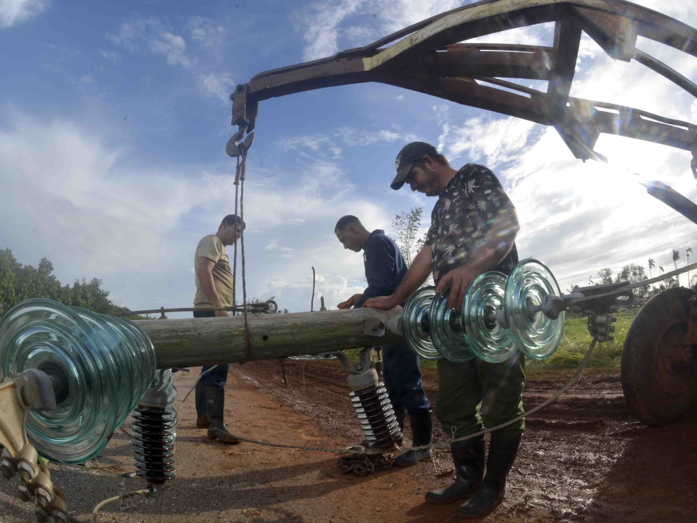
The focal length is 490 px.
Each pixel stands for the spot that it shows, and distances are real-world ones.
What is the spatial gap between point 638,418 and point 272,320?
2918 millimetres

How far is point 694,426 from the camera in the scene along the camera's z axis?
3780 millimetres

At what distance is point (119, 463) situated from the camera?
12.3ft

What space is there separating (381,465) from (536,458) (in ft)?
4.04

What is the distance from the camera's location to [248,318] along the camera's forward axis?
304 centimetres

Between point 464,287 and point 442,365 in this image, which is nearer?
point 464,287

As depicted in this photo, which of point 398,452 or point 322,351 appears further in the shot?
point 398,452

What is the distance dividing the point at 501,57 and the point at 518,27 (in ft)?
1.16

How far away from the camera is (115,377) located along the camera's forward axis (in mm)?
1883

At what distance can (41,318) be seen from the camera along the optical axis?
1787 mm

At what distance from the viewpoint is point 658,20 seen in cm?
344

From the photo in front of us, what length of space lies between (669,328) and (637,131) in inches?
66.4

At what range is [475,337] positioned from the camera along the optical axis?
104 inches

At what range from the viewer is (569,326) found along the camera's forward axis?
15940mm

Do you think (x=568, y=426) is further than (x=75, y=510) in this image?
Yes

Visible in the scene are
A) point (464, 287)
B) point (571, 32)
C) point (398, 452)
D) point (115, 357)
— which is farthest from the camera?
point (398, 452)

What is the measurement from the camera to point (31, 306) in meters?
1.79

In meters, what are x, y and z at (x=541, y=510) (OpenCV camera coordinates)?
(1.15, 1.49, 2.90)

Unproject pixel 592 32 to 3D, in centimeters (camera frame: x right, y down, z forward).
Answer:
(161, -151, 319)

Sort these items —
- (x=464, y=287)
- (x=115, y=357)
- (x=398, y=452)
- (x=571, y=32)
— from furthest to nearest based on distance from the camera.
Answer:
(x=398, y=452) → (x=571, y=32) → (x=464, y=287) → (x=115, y=357)

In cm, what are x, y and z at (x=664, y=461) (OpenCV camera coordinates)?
(220, 139, 336)

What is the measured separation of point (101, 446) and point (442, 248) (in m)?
2.32

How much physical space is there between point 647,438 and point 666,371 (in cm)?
55
